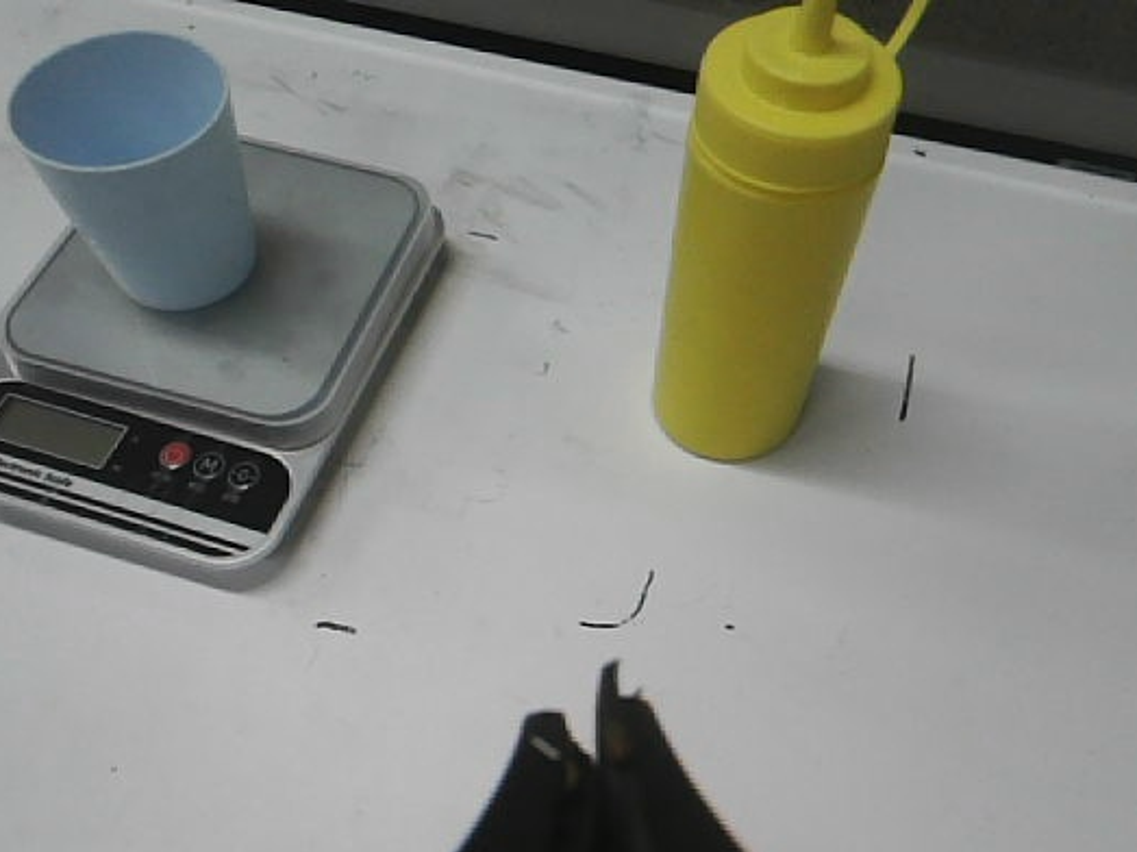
**Which is farther out, the cup at (122,118) or the yellow squeeze bottle at (798,96)? Tell me briefly.**
The more distant is the cup.

